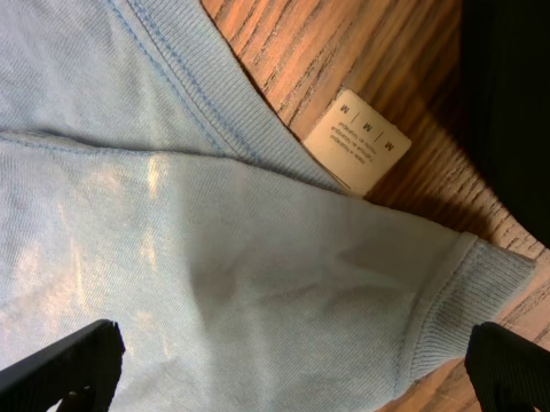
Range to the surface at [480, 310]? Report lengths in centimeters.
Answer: The surface at [480, 310] sits about 11.7 centimetres away.
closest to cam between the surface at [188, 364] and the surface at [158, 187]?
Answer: The nearer one is the surface at [158, 187].
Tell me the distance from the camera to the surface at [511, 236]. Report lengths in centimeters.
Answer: Maybe 11.1 centimetres.
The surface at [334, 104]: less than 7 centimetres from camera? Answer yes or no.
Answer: no
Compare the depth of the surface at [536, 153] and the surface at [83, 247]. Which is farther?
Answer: Farther: the surface at [83, 247]
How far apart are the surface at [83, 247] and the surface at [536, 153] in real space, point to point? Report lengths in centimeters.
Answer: That's roughly 15.7 centimetres.
